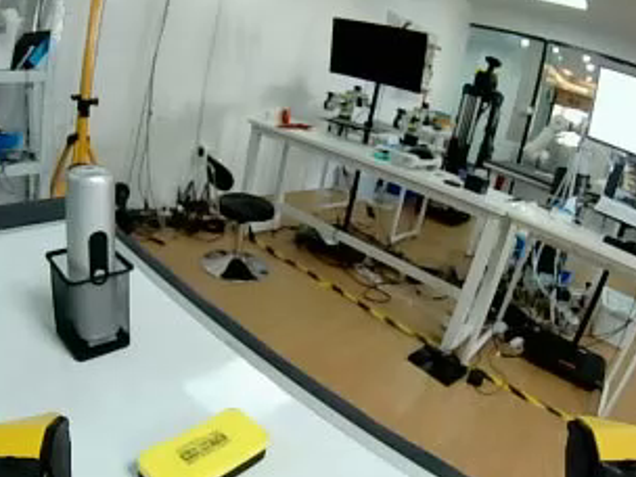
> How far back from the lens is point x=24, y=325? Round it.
About 17 inches
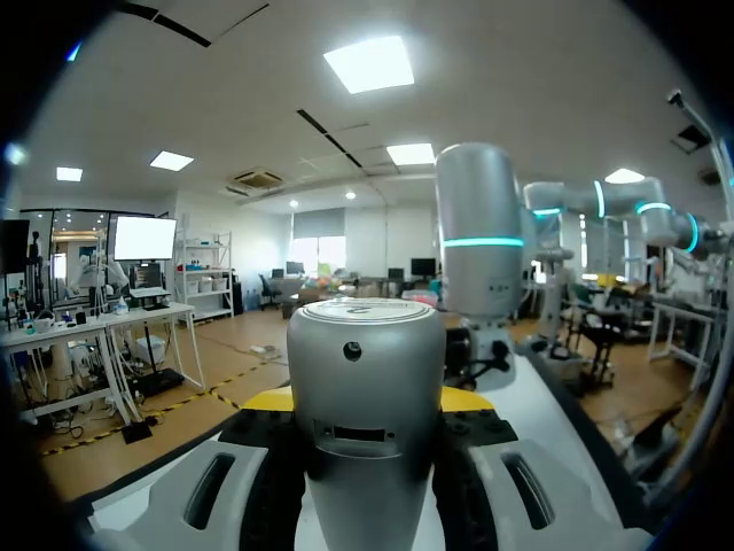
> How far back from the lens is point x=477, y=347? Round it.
About 9 inches
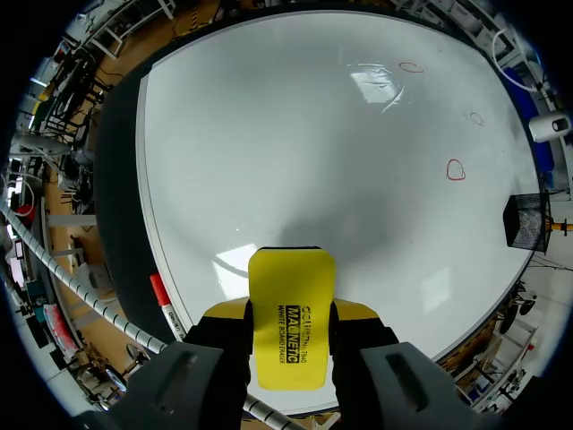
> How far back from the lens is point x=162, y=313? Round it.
About 7 inches
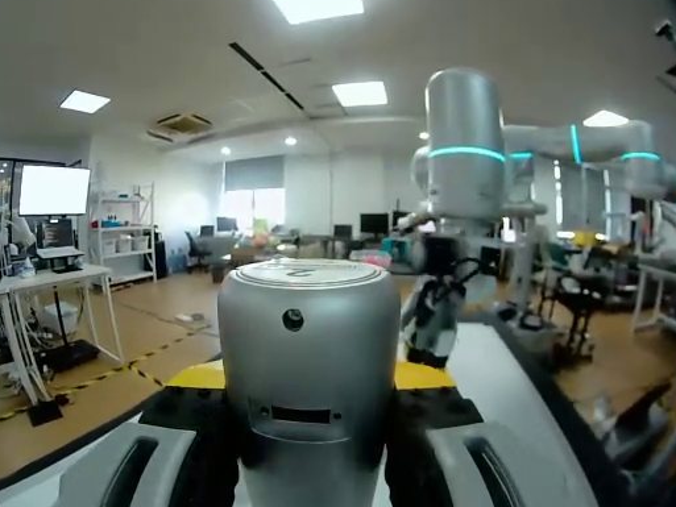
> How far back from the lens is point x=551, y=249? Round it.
About 80 inches
